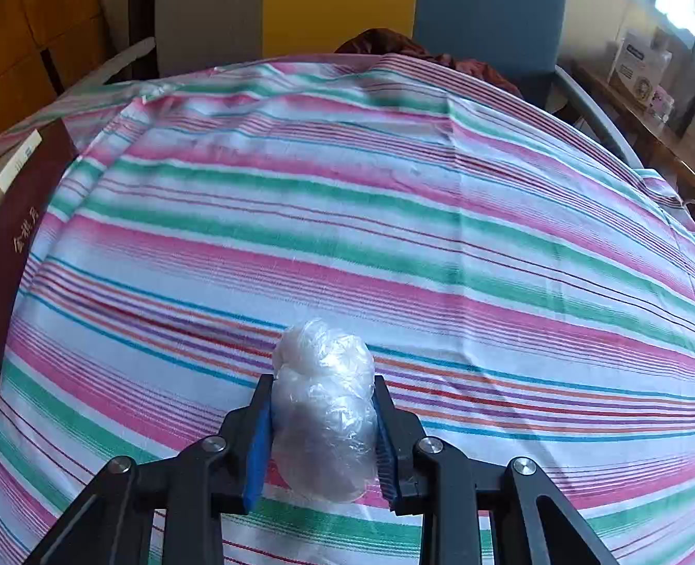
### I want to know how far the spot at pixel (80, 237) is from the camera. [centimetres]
About 16.1 cm.

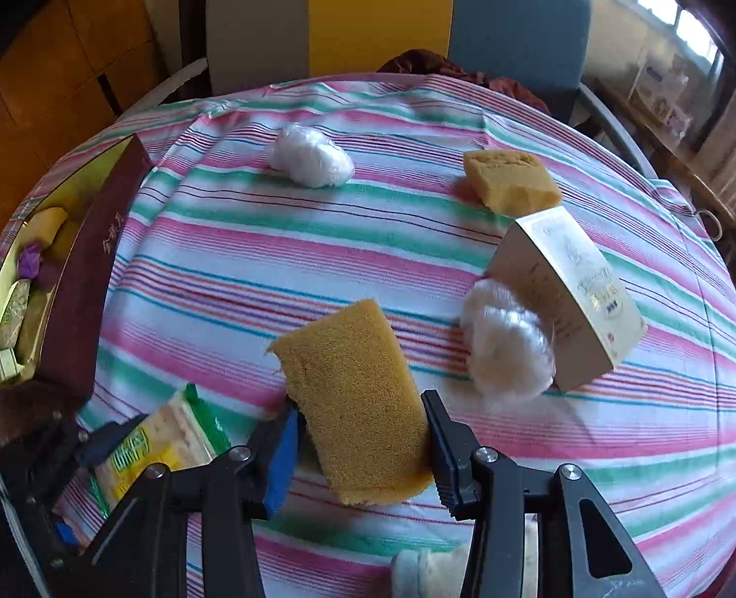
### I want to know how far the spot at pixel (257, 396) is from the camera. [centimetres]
About 14.3 cm.

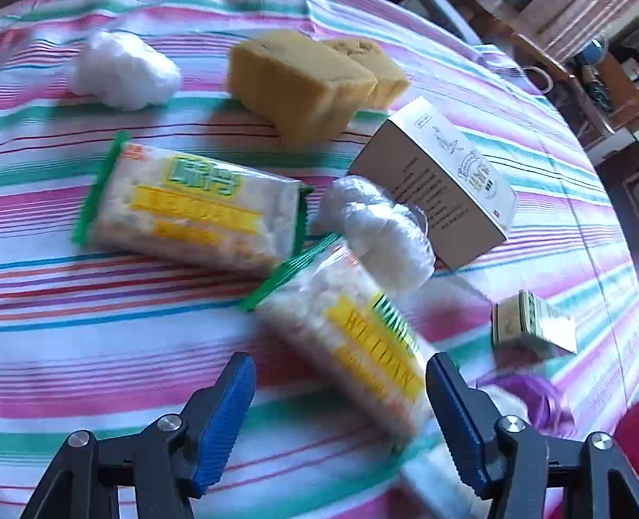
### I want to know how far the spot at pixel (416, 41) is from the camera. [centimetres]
About 32.3 cm.

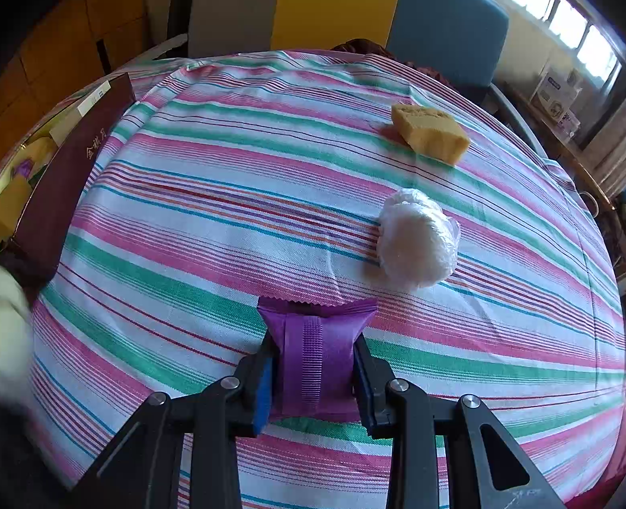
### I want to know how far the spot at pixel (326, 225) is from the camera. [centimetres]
About 15.5 cm.

